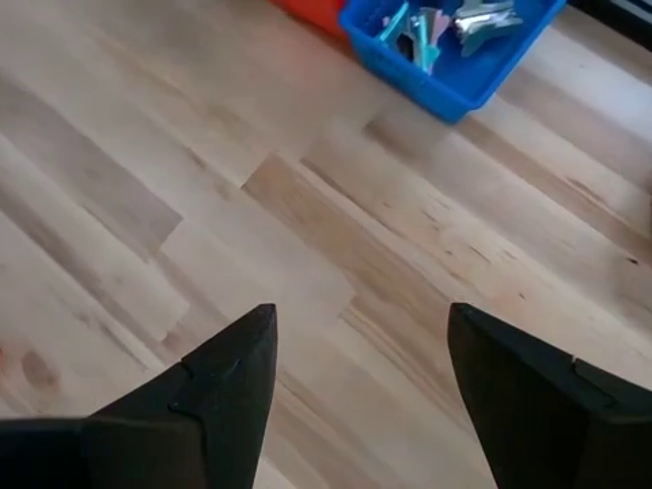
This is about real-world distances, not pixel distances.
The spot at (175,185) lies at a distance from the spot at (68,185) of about nine centimetres.
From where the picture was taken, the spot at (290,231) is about thirty-three centimetres away.
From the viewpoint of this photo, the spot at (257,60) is thirty-five centimetres away.
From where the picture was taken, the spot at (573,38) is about thirty-four centimetres away.
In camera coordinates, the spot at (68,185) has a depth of thirty-five centimetres.
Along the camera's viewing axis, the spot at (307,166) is thirty-three centimetres out.
